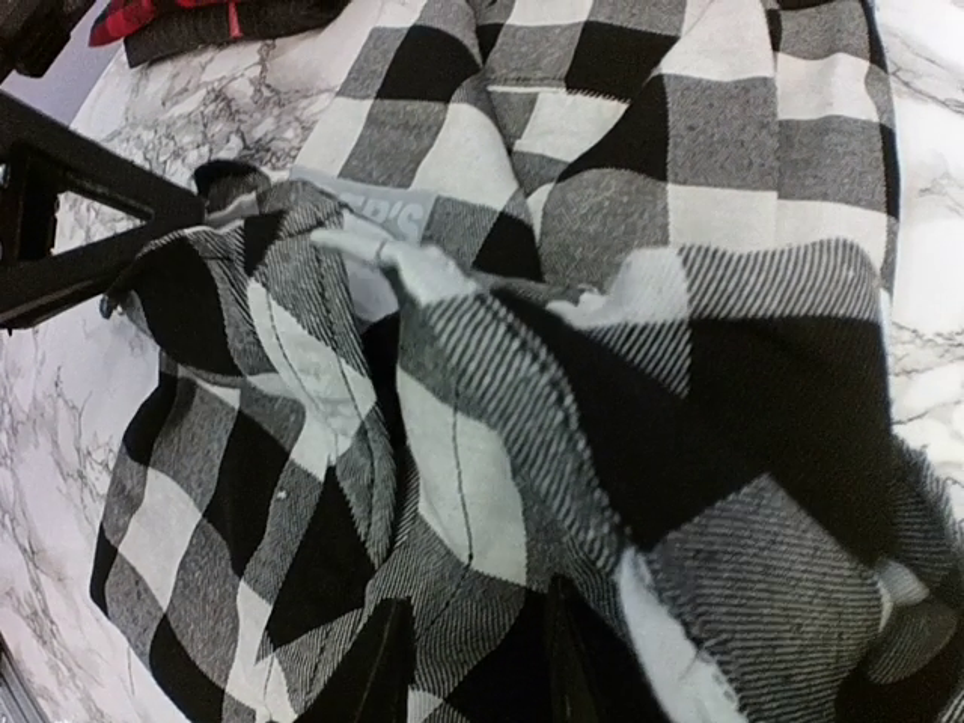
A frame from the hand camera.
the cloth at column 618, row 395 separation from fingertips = 52 millimetres.
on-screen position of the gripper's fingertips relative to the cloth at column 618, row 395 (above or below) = Below.
